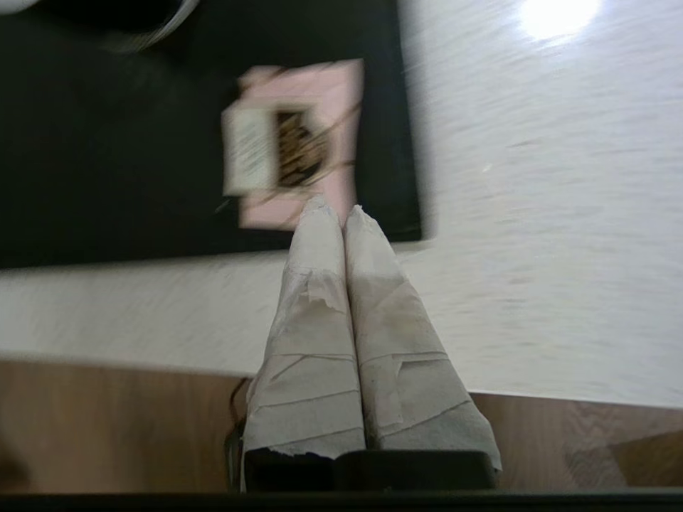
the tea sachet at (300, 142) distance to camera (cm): 26
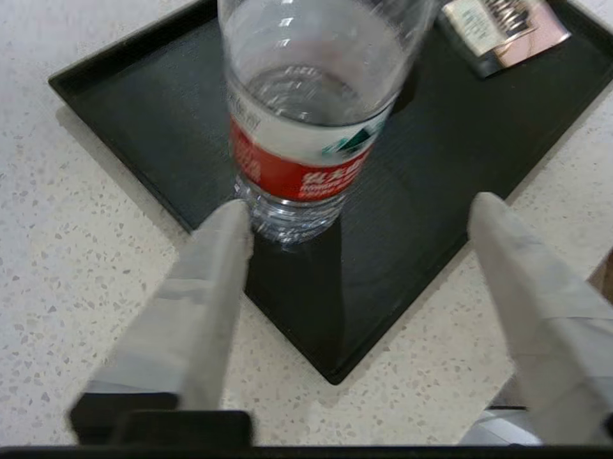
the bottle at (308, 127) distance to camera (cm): 13
